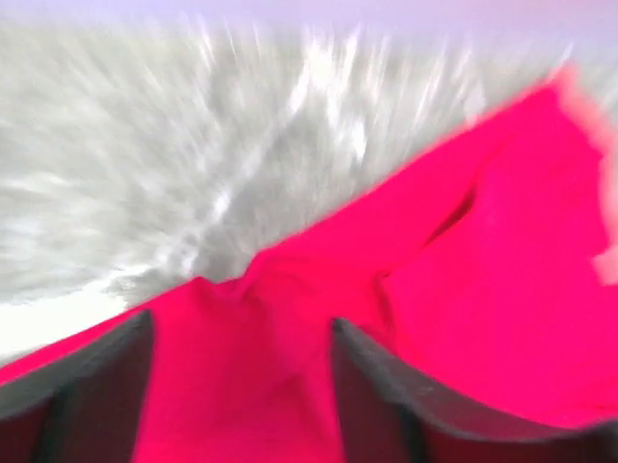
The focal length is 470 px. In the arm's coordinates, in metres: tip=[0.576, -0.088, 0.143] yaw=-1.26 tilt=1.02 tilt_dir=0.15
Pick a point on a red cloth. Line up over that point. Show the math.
Red cloth: at (464, 261)
Spot straight below the gripper: (196, 324)
Offset right in the picture ≈ 0.177 m
Offset up in the picture ≈ 0.044 m
Picture right, in the arm's axes = (cos(yaw), sin(yaw)) = (cos(-1.26), sin(-1.26)) = (0.306, -0.952)
Picture up, in the arm's axes = (-sin(yaw), cos(yaw)) = (0.952, 0.306)
Move = offset right × picture right + offset up × picture up = 0.177 × (0.306, -0.952) + 0.044 × (0.952, 0.306) = (0.096, -0.155) m
Target = tip + move = (0.576, -0.088) + (0.096, -0.155) = (0.672, -0.243) m
Length of the move = √(0.096² + (-0.155)²) = 0.182 m
Lined up already (within 0.02 m)? 0.182 ≥ 0.02, so no
